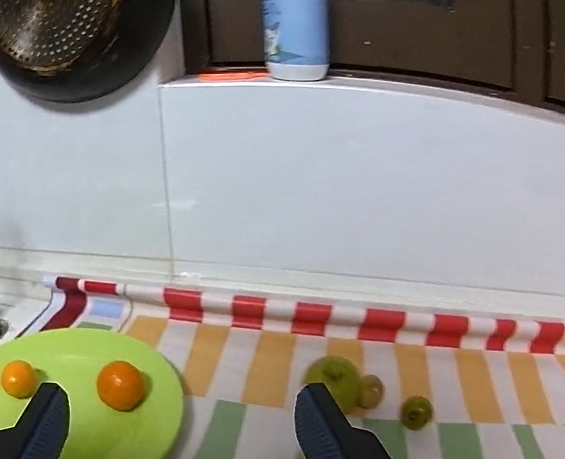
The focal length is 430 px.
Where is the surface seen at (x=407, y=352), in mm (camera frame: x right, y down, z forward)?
(133, 121, 413)

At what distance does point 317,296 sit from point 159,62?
27.6 cm

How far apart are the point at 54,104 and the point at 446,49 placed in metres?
0.418

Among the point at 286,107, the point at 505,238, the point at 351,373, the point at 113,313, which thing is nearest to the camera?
the point at 351,373

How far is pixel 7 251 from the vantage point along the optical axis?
0.460 m

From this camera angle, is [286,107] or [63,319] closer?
[286,107]

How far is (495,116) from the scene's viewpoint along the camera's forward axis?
359 mm

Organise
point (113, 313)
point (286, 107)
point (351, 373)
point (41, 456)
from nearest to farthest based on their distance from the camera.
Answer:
point (41, 456) → point (351, 373) → point (286, 107) → point (113, 313)

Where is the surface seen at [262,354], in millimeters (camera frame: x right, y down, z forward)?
(-17, 120, 400)

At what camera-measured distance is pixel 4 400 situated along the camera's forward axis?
290mm

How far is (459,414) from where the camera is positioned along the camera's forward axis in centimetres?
33.4

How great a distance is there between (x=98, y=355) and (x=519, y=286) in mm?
448

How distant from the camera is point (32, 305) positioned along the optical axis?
44.9cm

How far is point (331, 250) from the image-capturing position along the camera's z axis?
16.73 inches

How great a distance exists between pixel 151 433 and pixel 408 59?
0.425m

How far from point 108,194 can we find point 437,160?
334 mm

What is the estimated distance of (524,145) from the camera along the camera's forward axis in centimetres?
36.5

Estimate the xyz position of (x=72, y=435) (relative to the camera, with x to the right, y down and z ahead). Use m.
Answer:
(-0.158, 0.161, 0.273)

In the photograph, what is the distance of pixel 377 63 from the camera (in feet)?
1.371

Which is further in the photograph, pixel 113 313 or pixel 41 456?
pixel 113 313

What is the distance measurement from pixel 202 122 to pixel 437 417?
340mm

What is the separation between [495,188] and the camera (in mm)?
385

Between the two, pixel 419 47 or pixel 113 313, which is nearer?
pixel 419 47
